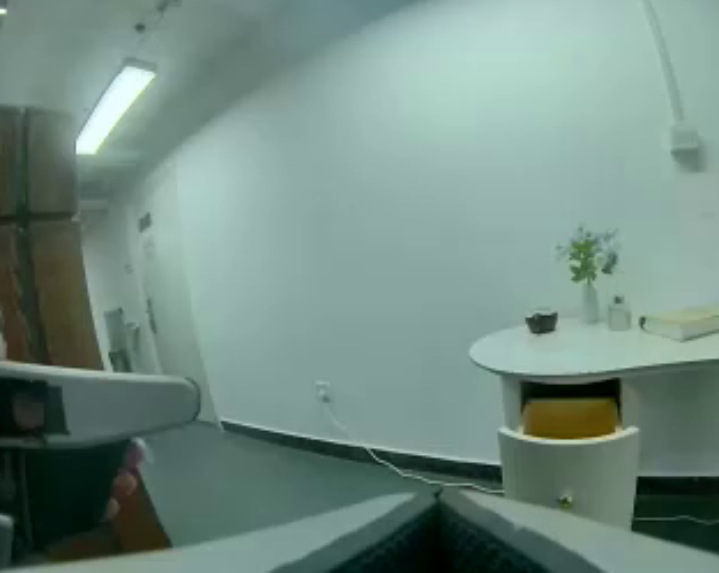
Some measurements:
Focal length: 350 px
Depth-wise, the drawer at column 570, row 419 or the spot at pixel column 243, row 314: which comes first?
drawer at column 570, row 419

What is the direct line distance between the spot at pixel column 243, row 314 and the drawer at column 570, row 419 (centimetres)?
198.6

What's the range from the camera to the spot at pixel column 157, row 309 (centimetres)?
306.9

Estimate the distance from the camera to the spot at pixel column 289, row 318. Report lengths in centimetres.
198.3

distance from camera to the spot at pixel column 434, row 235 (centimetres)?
140.0

